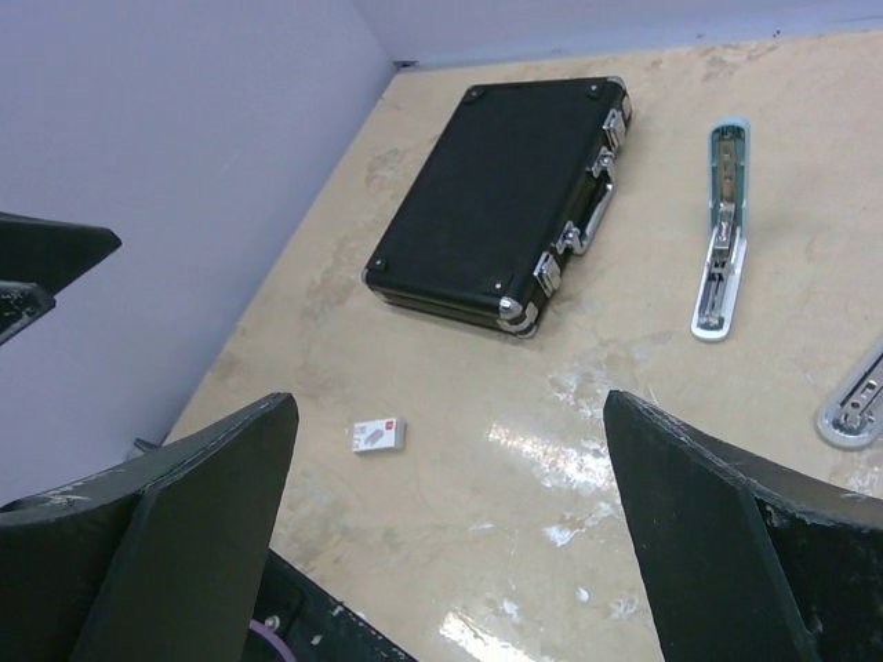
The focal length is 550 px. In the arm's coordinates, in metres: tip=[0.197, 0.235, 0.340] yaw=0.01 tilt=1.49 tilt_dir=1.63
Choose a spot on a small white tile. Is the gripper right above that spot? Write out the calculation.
Small white tile: at (378, 436)
Spot straight below the gripper: (667, 589)
Error right in the image ≈ -0.243 m
Error up in the image ≈ 0.158 m
Image right, in the arm's axes = (cos(yaw), sin(yaw)) = (cos(0.01), sin(0.01)) = (1.000, 0.010)
Image up, in the arm's axes = (-sin(yaw), cos(yaw)) = (-0.010, 1.000)
Move = error right * image right + error up * image up = -0.243 * (1.000, 0.010) + 0.158 * (-0.010, 1.000) = (-0.245, 0.156) m
Goal = tip + move = (0.197, 0.235) + (-0.245, 0.156) = (-0.048, 0.391) m
Distance to move = sqrt((-0.245)^2 + 0.156^2) = 0.290 m
Lined up (within 0.02 m)? 0.290 >= 0.02, so no
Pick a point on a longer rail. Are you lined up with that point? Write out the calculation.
Longer rail: at (856, 400)
Spot straight below the gripper: (667, 589)
Error right in the image ≈ 0.154 m
Error up in the image ≈ 0.109 m
Image right, in the arm's axes = (cos(yaw), sin(yaw)) = (cos(0.01), sin(0.01)) = (1.000, 0.010)
Image up, in the arm's axes = (-sin(yaw), cos(yaw)) = (-0.010, 1.000)
Move = error right * image right + error up * image up = 0.154 * (1.000, 0.010) + 0.109 * (-0.010, 1.000) = (0.153, 0.111) m
Goal = tip + move = (0.197, 0.235) + (0.153, 0.111) = (0.350, 0.346) m
Distance to move = sqrt(0.153^2 + 0.111^2) = 0.189 m
Lined up (within 0.02 m)? 0.189 >= 0.02, so no
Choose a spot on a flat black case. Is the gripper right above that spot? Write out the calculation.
Flat black case: at (504, 193)
Spot straight below the gripper: (667, 589)
Error right in the image ≈ -0.069 m
Error up in the image ≈ 0.370 m
Image right, in the arm's axes = (cos(yaw), sin(yaw)) = (cos(0.01), sin(0.01)) = (1.000, 0.010)
Image up, in the arm's axes = (-sin(yaw), cos(yaw)) = (-0.010, 1.000)
Move = error right * image right + error up * image up = -0.069 * (1.000, 0.010) + 0.370 * (-0.010, 1.000) = (-0.073, 0.369) m
Goal = tip + move = (0.197, 0.235) + (-0.073, 0.369) = (0.124, 0.604) m
Distance to move = sqrt((-0.073)^2 + 0.369^2) = 0.376 m
Lined up (within 0.02 m)? 0.376 >= 0.02, so no
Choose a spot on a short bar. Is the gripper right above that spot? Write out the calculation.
Short bar: at (720, 228)
Spot straight below the gripper: (667, 589)
Error right in the image ≈ 0.109 m
Error up in the image ≈ 0.264 m
Image right, in the arm's axes = (cos(yaw), sin(yaw)) = (cos(0.01), sin(0.01)) = (1.000, 0.010)
Image up, in the arm's axes = (-sin(yaw), cos(yaw)) = (-0.010, 1.000)
Move = error right * image right + error up * image up = 0.109 * (1.000, 0.010) + 0.264 * (-0.010, 1.000) = (0.106, 0.265) m
Goal = tip + move = (0.197, 0.235) + (0.106, 0.265) = (0.303, 0.500) m
Distance to move = sqrt(0.106^2 + 0.265^2) = 0.285 m
Lined up (within 0.02 m)? 0.285 >= 0.02, so no
